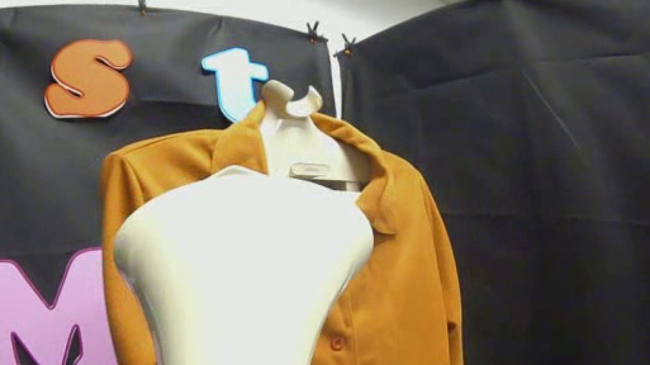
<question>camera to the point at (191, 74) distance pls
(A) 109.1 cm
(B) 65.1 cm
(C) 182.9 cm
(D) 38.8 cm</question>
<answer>A</answer>
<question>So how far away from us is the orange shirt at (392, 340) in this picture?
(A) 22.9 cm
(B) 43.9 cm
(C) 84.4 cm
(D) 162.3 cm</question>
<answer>B</answer>
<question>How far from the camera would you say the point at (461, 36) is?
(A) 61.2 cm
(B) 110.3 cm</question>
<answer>B</answer>
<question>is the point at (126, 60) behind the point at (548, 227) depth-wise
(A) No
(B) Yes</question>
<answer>B</answer>
